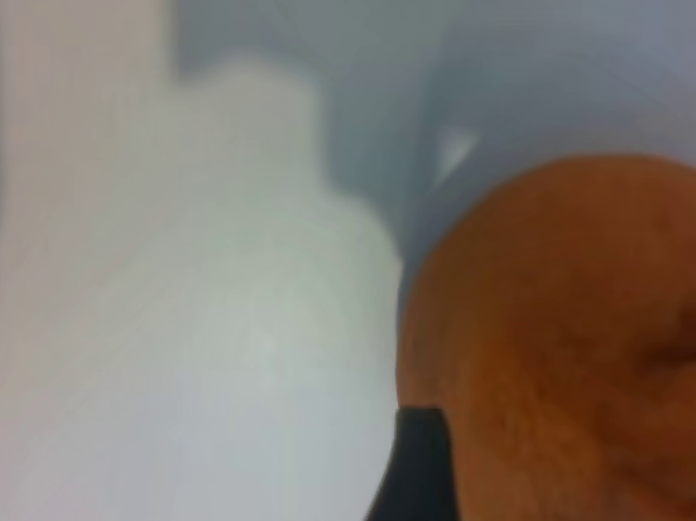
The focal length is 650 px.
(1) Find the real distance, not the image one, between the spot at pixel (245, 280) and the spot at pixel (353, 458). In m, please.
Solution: About 0.064 m apart.
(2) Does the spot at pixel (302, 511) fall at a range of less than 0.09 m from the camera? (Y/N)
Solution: N
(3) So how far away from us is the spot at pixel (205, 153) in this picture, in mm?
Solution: That's 178 mm.
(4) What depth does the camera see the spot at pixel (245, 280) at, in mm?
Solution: Estimated at 185 mm.
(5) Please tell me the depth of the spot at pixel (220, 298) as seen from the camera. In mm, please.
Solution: 187 mm.
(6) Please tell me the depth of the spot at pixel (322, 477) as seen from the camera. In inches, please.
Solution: I'd say 7.9 in.
